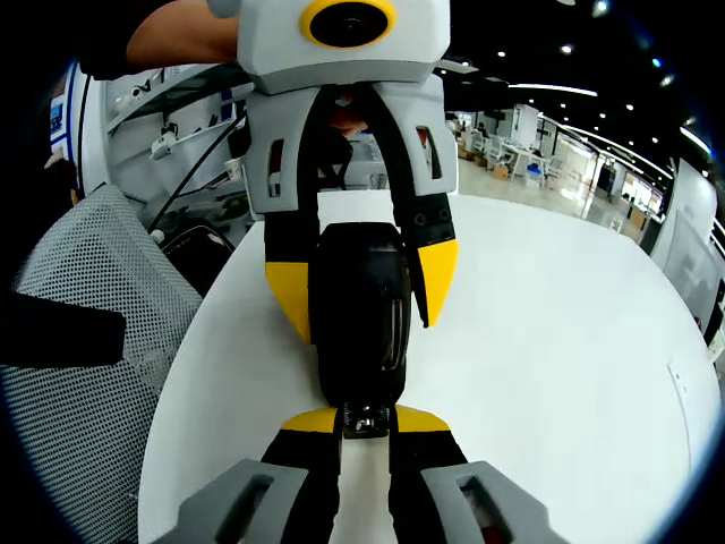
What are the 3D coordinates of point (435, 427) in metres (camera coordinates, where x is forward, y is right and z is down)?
(0.078, 0.026, 0.053)

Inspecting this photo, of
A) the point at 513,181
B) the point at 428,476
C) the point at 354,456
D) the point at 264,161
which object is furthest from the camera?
the point at 513,181

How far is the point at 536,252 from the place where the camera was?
26.7 cm

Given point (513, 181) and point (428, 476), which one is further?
point (513, 181)

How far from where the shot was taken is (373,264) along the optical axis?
100 mm

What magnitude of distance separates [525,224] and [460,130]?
5.01 m

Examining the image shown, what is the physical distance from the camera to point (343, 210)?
0.37m

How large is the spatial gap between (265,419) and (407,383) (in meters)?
0.09

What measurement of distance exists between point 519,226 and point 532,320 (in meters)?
0.22

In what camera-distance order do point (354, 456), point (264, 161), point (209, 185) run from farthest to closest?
point (209, 185) → point (354, 456) → point (264, 161)

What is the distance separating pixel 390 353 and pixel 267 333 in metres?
0.11

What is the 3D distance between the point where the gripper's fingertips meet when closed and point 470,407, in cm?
6.3

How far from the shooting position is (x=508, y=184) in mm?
3070

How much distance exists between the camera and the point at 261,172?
0.09 m

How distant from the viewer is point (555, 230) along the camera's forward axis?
1.087 ft

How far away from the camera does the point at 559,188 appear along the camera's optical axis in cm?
326.1

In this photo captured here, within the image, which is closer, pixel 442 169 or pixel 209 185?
pixel 442 169

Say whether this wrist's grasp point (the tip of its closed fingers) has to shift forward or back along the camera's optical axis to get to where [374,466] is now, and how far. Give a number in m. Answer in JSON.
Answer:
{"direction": "back", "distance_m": 0.021}

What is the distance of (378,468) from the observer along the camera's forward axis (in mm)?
103

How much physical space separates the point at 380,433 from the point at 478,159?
189.63 inches

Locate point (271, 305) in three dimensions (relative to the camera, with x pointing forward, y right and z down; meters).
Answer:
(0.197, -0.083, 0.015)

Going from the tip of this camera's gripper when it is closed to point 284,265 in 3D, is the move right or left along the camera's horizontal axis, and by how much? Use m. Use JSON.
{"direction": "left", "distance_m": 0.040}

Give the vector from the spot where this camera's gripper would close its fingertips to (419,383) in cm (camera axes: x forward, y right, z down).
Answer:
(1.8, 3.0, -0.1)

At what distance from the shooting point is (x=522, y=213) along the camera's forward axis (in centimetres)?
37.2

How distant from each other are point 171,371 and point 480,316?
261 millimetres

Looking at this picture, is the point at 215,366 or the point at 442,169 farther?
the point at 215,366

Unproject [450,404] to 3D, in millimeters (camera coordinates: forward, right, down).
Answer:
(131, 52, 72)
